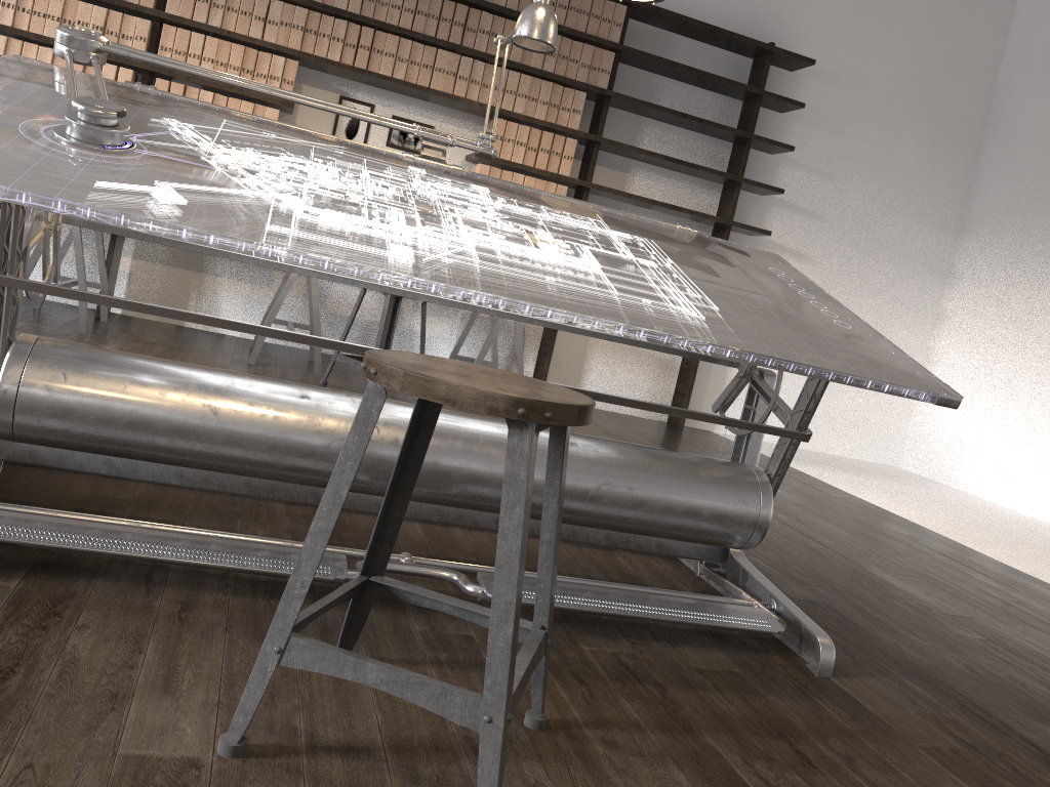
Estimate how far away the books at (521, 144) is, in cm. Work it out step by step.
Edge pixels: (524, 125), (516, 163)
Real size: about 22.7 cm
Apparent size = sqrt((524 - 516)^2 + (163 - 125)^2) = 39 px
Focal length: about 910 px
Distance from the camera = focal length * real size / apparent size = 910 * 22.7 / 39 = 529.7 cm
